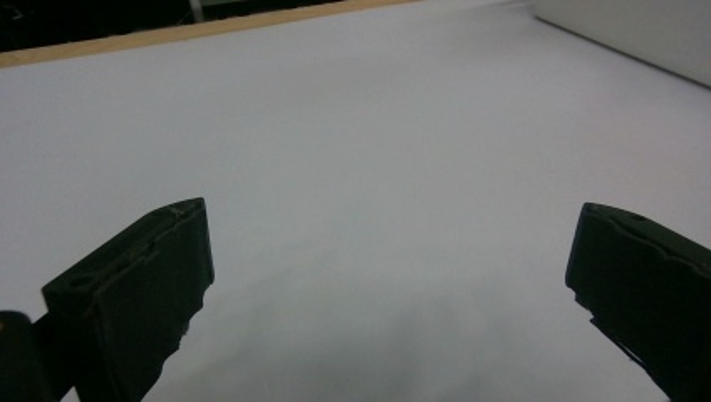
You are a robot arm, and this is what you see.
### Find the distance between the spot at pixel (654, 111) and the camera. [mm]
287 mm

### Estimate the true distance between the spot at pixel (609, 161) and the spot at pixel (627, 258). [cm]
20.4 cm

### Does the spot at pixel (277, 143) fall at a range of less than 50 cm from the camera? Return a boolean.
True

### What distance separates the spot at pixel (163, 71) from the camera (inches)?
12.3 in

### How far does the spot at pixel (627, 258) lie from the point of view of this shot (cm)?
7.5 cm

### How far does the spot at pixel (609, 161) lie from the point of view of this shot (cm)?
24.1 cm

